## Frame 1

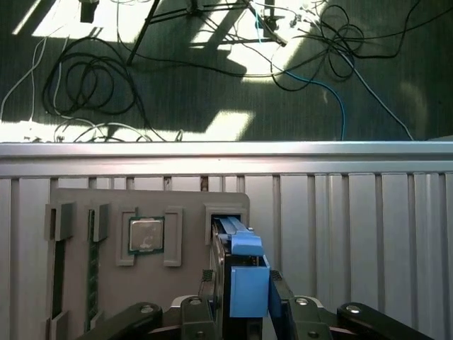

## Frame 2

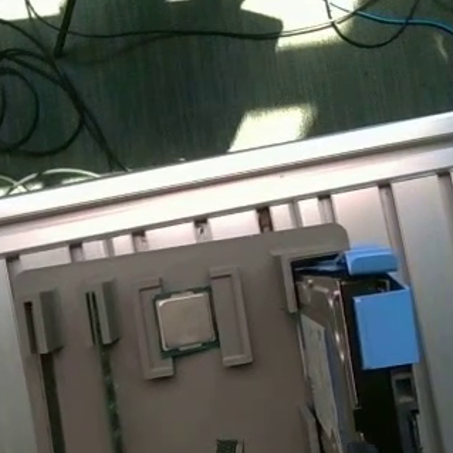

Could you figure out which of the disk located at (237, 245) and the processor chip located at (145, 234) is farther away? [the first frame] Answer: The processor chip.
